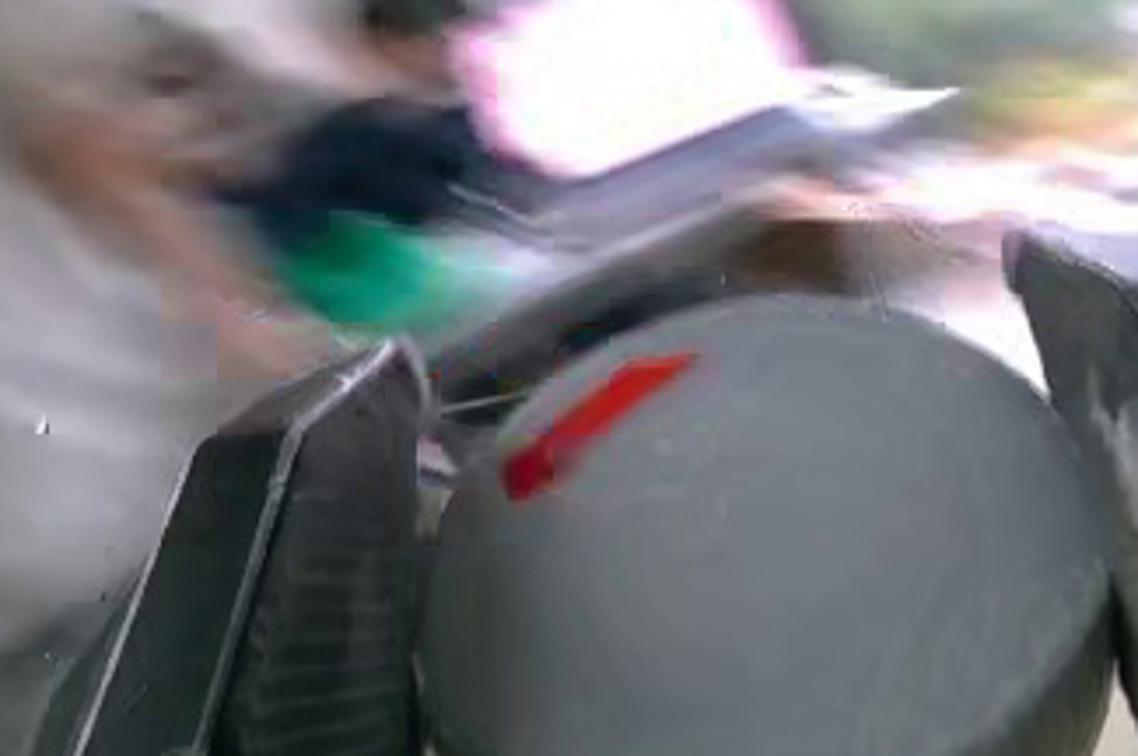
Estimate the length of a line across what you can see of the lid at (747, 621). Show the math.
Physical span ~ 4.4 cm
Opposite edges: (425, 621), (1111, 621)
Span in the image = 1111 - 425 = 686 px
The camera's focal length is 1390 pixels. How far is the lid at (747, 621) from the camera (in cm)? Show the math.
Distance = focal length * physical span / span in the image = 1390 * 4.4 / 686 = 8.9 cm
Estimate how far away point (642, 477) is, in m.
0.09
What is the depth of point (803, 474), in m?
0.09
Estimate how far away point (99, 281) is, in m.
1.00
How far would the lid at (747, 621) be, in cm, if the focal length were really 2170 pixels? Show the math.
Distance = focal length * physical span / span in the image = 2170 * 4.4 / 686 = 13.9 cm
